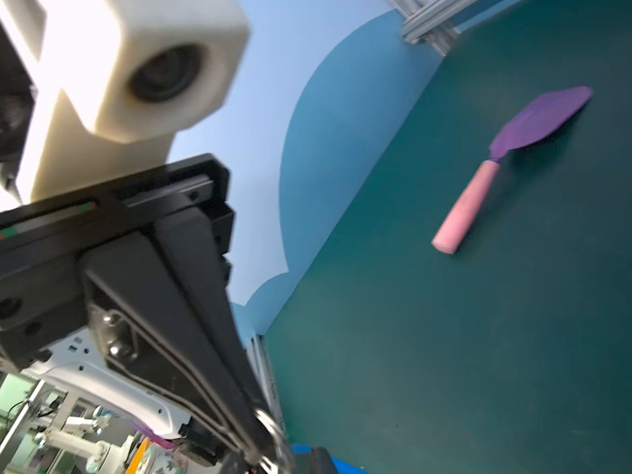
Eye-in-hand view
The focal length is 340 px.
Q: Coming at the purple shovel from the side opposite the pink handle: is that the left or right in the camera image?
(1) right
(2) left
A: 1
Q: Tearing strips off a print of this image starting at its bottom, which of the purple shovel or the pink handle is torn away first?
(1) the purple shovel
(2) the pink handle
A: 2
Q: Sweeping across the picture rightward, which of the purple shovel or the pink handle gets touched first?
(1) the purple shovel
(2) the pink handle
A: 2
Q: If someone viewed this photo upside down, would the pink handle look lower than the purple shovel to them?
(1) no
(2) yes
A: 1
